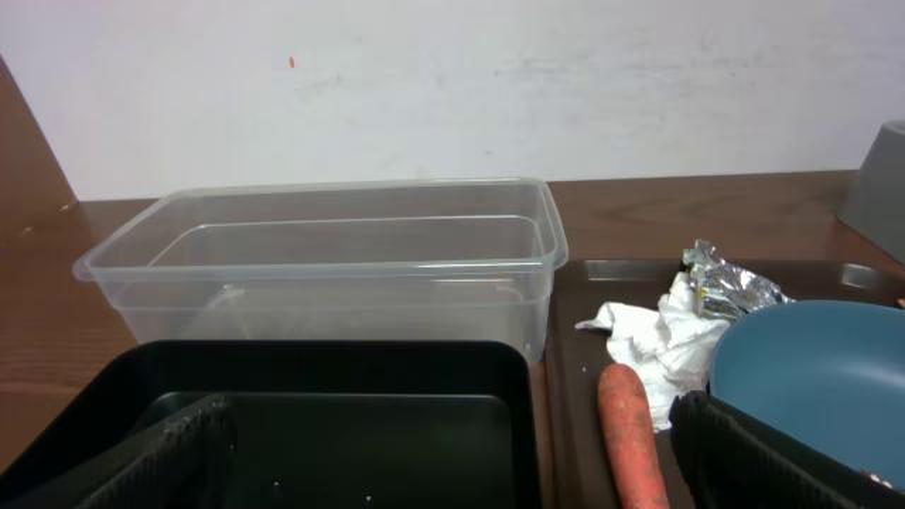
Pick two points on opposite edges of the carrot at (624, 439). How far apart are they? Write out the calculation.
Real size: about 2.6 cm
Endpoints: (606, 443), (653, 433)
Size in the image = sqrt((653 - 606)^2 + (443 - 433)^2) = 48 px
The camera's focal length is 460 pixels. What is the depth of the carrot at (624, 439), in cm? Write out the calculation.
Depth = focal length * real size / size in the image = 460 * 2.6 / 48 = 24.9 cm
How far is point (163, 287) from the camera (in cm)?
29.1
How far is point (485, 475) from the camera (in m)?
0.257
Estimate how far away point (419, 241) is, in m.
0.404
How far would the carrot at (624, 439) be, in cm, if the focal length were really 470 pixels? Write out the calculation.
Depth = focal length * real size / size in the image = 470 * 2.6 / 48 = 25.5 cm
